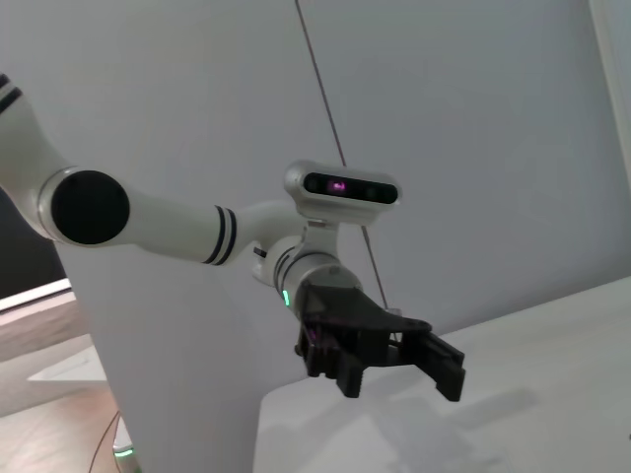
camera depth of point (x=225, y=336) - 0.773m
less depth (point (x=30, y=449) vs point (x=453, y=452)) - Point (x=453, y=452)
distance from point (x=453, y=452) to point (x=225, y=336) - 0.341m
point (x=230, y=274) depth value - 0.755m
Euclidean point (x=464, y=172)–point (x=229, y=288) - 0.336m
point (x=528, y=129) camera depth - 0.769m
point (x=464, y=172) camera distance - 0.770m
